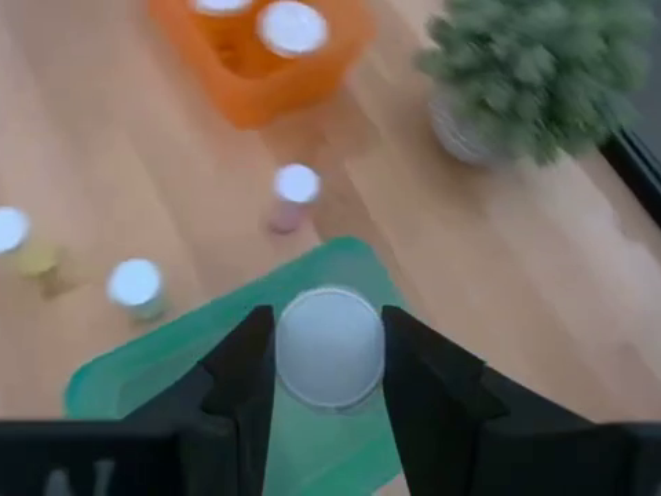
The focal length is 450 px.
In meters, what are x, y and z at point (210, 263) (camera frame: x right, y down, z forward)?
(-0.086, 0.011, 0.312)

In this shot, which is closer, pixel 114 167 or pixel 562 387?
pixel 114 167

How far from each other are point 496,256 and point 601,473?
349 mm

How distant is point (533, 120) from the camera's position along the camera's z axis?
1.001ft

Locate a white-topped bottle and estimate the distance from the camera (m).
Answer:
(329,349), 0.097 m

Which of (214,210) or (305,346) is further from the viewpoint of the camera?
(214,210)

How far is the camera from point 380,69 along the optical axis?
410mm

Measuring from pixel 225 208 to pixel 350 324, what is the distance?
249mm

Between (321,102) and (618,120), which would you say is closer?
(618,120)

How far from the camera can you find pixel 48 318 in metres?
0.273

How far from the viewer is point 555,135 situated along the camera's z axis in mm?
315

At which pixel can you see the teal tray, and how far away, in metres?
[126,379], 0.273 metres

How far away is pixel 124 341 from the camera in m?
0.281

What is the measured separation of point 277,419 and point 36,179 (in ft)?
0.783

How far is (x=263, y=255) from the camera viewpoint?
0.324 metres

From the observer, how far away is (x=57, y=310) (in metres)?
0.276

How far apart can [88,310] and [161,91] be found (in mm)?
182

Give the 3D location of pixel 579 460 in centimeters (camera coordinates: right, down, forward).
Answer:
(2.3, 2.0, 4.4)

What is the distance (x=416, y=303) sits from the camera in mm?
341
